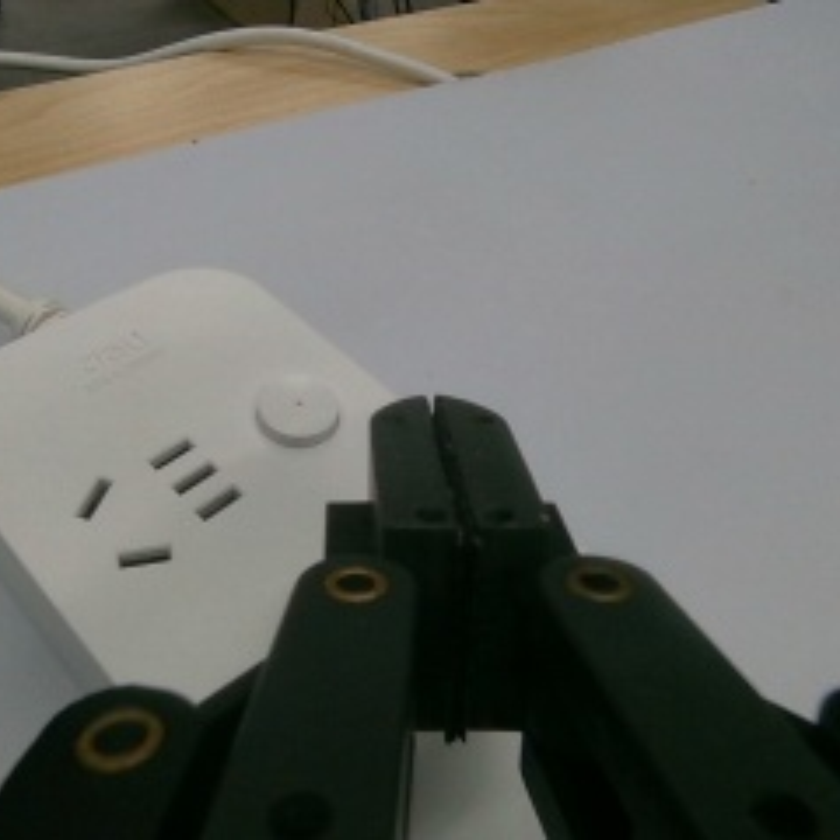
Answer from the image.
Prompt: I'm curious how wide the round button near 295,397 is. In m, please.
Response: About 0.014 metres.

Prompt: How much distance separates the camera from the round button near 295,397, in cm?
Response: About 13.2 centimetres.

